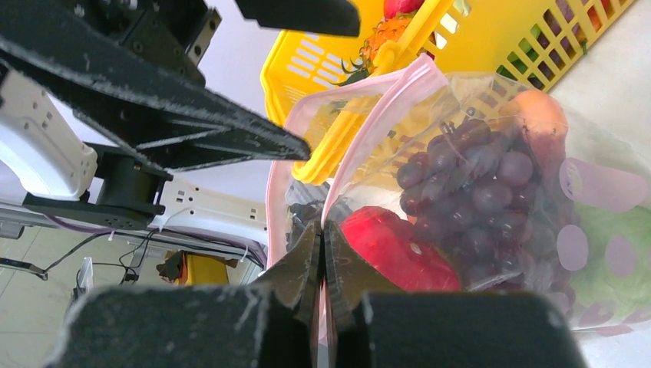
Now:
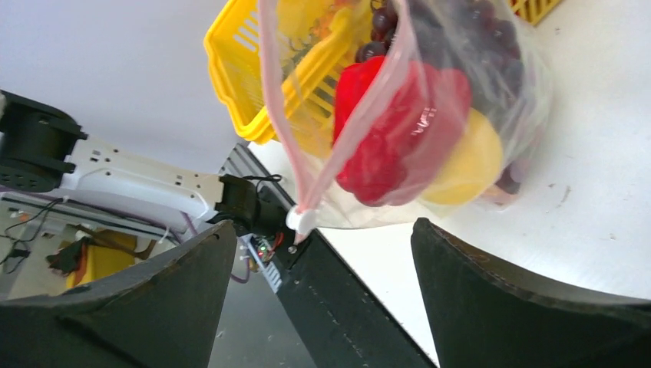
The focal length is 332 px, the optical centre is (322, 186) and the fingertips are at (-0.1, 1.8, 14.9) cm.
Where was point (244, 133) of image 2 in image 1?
[300, 176]
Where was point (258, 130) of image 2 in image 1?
[313, 172]
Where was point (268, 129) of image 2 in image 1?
[322, 170]
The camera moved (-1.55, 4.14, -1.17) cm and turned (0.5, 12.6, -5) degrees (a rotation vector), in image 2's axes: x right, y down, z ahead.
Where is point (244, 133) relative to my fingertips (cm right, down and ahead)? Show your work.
In image 1: (300, 176)
Lens distortion: small
Corrected for the turn = (300, 176) rotated by (-0.5, -12.6, 5) degrees = (225, 173)
Disparity in y = 173 - 133 = 40 px
Pixels from centre = 173 - 186 = -13 px
Depth = (focal length · move down - pixels from centre · move ahead) / disparity = (332 · 4.14 - (-13) · (-1.17)) / 40 = (1374.48 - 15.21) / 40 = 1359.27 / 40 = 34.0 cm
Right of the camera = (x - centre x) · depth / focal length = (244 - 322) · 34.0 / 332 = -8.0 cm
Down from the camera = (y - centre y) · depth / focal length = (133 - 186) · 34.0 / 332 = -5.4 cm
Offset = (right, down, depth) - fingertips = (-8.0, -5.4, 34.0) - (-0.1, 1.8, 14.9) = (-7.9, -7.2, 19.1) cm
Would closing now pinch that exact spot? no
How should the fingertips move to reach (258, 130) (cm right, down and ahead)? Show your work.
In image 1: (313, 172)
Lens distortion: small
Corrected for the turn = (313, 172) rotated by (-0.5, -12.6, 5) degrees = (240, 171)
Disparity in y = 171 - 130 = 41 px
Pixels from centre = 171 - 186 = -15 px
Depth = (focal length · move down - pixels from centre · move ahead) / disparity = (332 · 4.14 - (-15) · (-1.17)) / 41 = (1374.48 - 17.55) / 41 = 1356.93 / 41 = 33.1 cm
Right of the camera = (x - centre x) · depth / focal length = (258 - 322) · 33.1 / 332 = -6.4 cm
Down from the camera = (y - centre y) · depth / focal length = (130 - 186) · 33.1 / 332 = -5.6 cm
Offset = (right, down, depth) - fingertips = (-6.4, -5.6, 33.1) - (-0.1, 1.8, 14.9) = (-6.3, -7.4, 18.2) cm
Would closing now pinch that exact spot? no
